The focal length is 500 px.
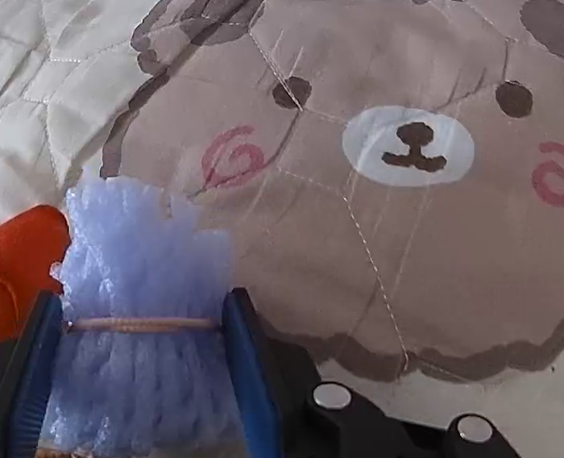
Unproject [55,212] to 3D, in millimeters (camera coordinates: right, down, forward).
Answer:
(-76, -5, 154)

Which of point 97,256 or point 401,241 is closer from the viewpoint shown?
point 97,256

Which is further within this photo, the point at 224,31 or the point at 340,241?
the point at 224,31

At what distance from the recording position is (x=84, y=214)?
113mm

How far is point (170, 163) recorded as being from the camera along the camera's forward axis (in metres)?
0.179

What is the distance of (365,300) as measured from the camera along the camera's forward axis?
0.490 feet

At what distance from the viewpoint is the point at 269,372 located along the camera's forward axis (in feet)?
0.297

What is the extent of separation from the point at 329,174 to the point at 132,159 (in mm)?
75

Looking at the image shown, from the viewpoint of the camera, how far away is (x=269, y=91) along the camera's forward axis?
0.618 ft

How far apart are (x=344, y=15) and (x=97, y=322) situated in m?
0.168

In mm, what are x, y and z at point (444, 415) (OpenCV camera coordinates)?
(50, 53, 132)

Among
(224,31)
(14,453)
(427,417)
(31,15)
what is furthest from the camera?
(31,15)

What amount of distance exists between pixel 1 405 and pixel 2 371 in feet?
0.036

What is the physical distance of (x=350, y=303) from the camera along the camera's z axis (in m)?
0.150

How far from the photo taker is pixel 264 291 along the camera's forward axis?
0.154m

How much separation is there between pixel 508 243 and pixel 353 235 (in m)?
0.053

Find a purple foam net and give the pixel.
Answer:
[146, 298]

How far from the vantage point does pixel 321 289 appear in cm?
15.2
